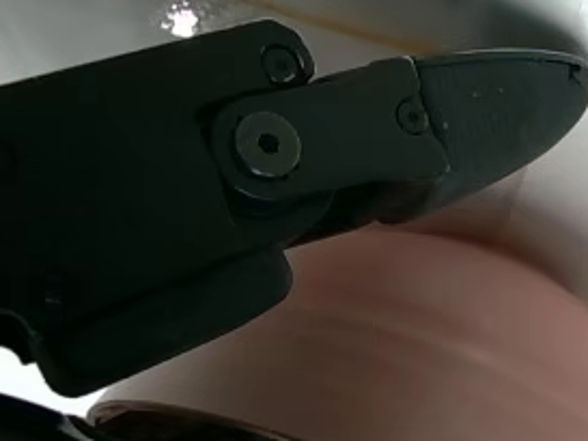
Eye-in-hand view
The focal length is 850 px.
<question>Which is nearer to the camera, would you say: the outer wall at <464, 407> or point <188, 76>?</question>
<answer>Point <188, 76>.</answer>
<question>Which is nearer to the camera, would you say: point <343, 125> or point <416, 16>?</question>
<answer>Point <343, 125>.</answer>
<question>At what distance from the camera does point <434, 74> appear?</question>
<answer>About 9.7 cm.</answer>
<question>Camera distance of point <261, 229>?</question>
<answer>About 9.1 cm.</answer>
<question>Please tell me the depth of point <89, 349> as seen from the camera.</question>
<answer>About 8.5 cm.</answer>
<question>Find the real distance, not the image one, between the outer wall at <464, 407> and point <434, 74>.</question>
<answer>About 4.9 cm.</answer>
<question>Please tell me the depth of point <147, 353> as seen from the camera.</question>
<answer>About 8.9 cm.</answer>
